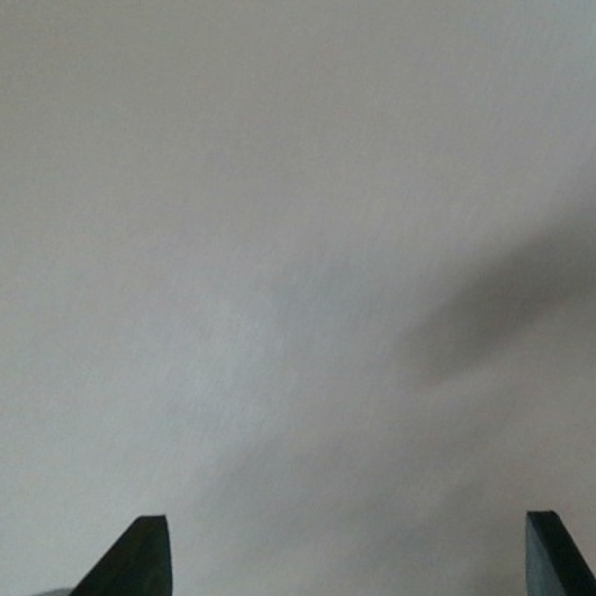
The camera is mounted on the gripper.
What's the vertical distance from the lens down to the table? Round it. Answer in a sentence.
It's 0.20 m up.
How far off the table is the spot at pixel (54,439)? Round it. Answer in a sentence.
It's 0.00 m up.
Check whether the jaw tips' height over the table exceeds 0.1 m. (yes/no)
No
